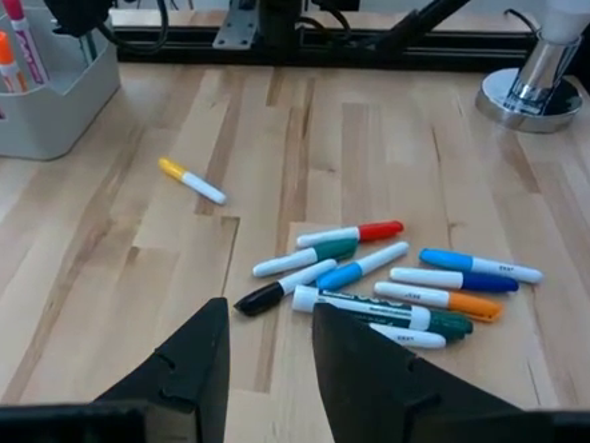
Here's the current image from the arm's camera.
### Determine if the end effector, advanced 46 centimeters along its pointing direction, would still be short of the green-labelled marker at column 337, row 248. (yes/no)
No

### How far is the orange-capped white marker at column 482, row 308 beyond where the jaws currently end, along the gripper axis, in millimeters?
171

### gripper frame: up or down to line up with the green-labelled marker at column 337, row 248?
down

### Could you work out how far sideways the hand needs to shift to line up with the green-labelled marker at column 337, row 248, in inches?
2.7 to the right

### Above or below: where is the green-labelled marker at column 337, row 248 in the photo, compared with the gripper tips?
Above

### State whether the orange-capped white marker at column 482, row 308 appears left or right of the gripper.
right

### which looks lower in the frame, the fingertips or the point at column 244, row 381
The point at column 244, row 381

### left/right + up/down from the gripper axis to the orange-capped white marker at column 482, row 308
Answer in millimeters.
162 to the right, 90 down

